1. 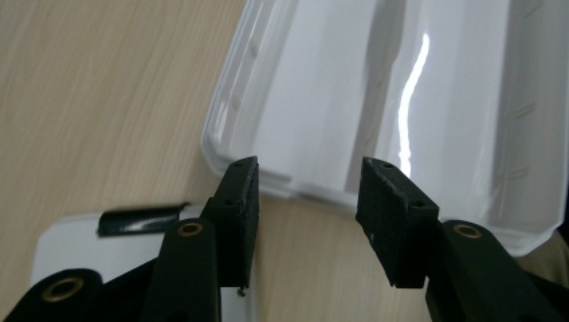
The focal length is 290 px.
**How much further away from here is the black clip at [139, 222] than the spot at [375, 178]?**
14.7 centimetres.

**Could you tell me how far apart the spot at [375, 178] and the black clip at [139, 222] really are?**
21.4 centimetres.

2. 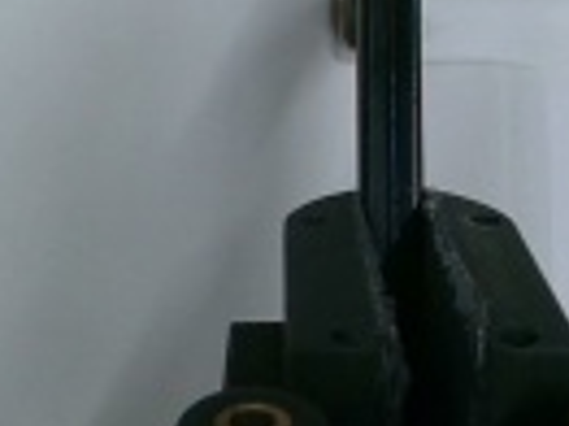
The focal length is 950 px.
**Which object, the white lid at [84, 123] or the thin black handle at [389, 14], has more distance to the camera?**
The white lid.

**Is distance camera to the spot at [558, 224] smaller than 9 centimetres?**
No.

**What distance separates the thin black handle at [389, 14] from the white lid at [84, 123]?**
8.1 centimetres.

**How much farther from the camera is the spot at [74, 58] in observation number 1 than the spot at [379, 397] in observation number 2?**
23.5 centimetres.

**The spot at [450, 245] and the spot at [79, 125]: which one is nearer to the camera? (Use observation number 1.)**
The spot at [450, 245].

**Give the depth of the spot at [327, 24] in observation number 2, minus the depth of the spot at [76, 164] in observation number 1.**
-10.4 centimetres.

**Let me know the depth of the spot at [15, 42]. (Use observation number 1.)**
31.9 centimetres.

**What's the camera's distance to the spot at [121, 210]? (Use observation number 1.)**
24.7 centimetres.

